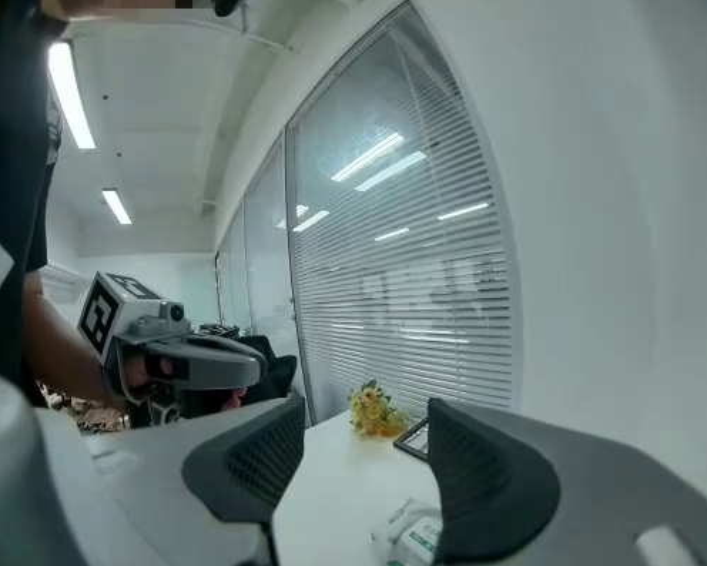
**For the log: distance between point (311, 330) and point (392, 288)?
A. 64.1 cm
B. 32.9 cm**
A

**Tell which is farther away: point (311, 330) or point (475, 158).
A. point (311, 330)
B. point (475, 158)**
A

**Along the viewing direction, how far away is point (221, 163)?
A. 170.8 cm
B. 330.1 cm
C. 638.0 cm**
B

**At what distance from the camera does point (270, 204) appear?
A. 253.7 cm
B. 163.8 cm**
B

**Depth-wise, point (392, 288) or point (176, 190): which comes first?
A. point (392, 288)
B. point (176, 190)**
A

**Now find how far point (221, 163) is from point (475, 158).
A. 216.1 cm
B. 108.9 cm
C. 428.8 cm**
C

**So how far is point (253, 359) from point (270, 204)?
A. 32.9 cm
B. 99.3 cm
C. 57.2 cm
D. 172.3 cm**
D

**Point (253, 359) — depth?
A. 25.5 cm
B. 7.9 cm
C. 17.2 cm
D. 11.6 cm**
C

